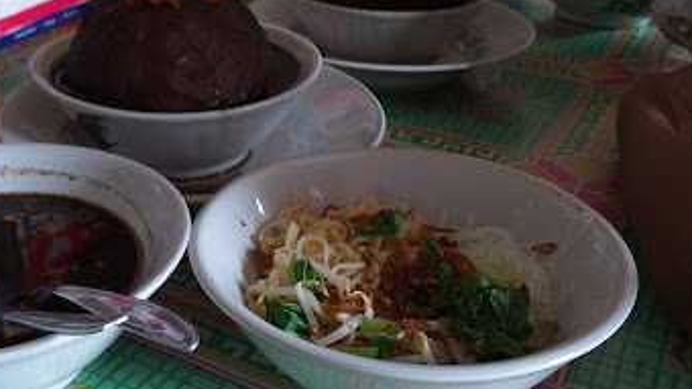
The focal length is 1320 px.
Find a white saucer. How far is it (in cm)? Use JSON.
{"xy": [296, 137], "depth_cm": 74.4}
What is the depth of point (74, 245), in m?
0.60
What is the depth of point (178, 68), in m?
0.68
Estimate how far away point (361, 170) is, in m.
0.65
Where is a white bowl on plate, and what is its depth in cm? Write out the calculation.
Location: (184, 129)
Edge pixels: (72, 119), (294, 106)
Size in pixels = √((294 - 72)² + (119 - 106)²) = 222 px
Actual size ≈ 11.6 cm
Depth = focal length × actual size / size in pixels = 1320 × 11.6 / 222 = 69.0 cm
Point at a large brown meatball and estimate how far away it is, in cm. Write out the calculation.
Location: (167, 45)
Edge pixels: (74, 41), (271, 49)
Size in pixels = √((271 - 74)² + (49 - 41)²) = 197 px
Actual size ≈ 10.3 cm
Depth = focal length × actual size / size in pixels = 1320 × 10.3 / 197 = 69.0 cm
